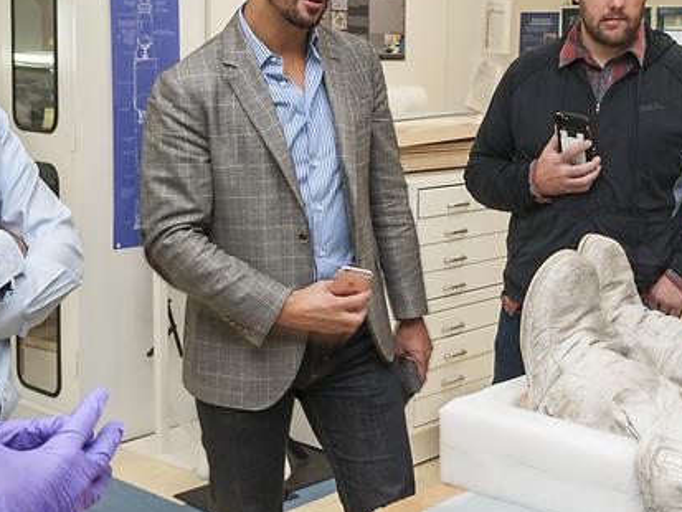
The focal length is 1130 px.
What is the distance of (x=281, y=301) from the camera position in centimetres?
203

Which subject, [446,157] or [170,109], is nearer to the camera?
[170,109]

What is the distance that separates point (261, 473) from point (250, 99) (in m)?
0.69

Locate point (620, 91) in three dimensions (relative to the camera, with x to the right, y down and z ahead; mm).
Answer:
(640, -378, 2548)

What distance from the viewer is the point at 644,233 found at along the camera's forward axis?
251cm

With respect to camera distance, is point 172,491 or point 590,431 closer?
point 590,431

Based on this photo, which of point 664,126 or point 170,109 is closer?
point 170,109

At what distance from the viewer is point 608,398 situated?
1549 mm

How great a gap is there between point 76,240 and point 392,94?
2677 millimetres

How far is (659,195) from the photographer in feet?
8.28

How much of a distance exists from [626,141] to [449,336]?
1.55 metres

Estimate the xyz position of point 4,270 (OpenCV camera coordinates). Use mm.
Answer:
(-468, 20, 1651)

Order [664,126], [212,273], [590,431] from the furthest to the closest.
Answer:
[664,126], [212,273], [590,431]

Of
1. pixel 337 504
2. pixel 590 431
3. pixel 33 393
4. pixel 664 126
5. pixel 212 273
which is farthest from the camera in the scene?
pixel 33 393

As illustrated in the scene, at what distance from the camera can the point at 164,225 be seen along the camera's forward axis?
82.1 inches

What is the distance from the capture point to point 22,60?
4.15 metres

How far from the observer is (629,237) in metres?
2.51

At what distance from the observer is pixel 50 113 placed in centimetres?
401

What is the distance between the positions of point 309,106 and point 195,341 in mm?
493

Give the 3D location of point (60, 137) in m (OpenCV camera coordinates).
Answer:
(-0.94, -0.40, 3.98)

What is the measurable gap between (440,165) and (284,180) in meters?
1.81

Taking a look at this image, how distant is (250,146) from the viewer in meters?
2.09

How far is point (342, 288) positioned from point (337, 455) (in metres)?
0.37
